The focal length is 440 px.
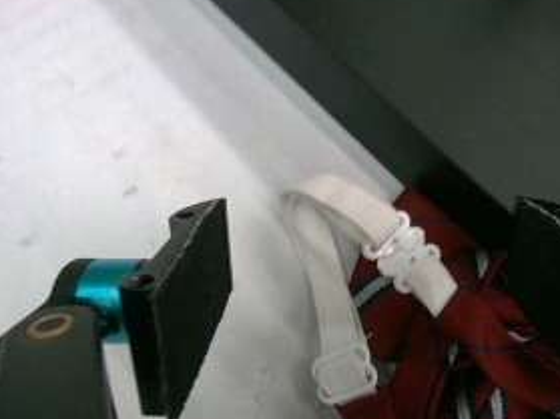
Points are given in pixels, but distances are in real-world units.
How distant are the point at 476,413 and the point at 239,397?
2.55 inches

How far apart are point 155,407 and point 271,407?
2.26 inches

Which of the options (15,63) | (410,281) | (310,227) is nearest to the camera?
(410,281)

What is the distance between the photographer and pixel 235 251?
13.7cm

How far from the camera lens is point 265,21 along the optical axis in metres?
0.154

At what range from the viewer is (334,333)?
122 mm

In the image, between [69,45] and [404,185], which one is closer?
[404,185]

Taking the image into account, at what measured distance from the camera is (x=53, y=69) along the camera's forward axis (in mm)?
162

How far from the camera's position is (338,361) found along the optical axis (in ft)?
0.349

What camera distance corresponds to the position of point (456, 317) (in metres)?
0.109

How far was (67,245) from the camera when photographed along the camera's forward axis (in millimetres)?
137

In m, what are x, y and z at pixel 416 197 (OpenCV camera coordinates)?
(0.045, -0.004, 0.141)

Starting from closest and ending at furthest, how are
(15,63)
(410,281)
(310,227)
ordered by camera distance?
(410,281), (310,227), (15,63)

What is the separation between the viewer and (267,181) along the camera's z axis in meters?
0.146

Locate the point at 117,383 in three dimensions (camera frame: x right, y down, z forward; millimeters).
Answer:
(-37, 40, 103)

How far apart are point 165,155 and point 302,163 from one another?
45mm

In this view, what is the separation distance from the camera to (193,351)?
0.080 meters

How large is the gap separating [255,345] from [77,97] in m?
0.105

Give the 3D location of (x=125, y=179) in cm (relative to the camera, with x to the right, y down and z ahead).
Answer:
(-4.9, -1.0, 14.5)

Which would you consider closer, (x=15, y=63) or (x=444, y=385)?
(x=444, y=385)

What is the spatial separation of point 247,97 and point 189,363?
0.350 feet

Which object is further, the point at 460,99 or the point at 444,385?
the point at 460,99

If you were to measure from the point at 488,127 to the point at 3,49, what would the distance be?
0.589ft
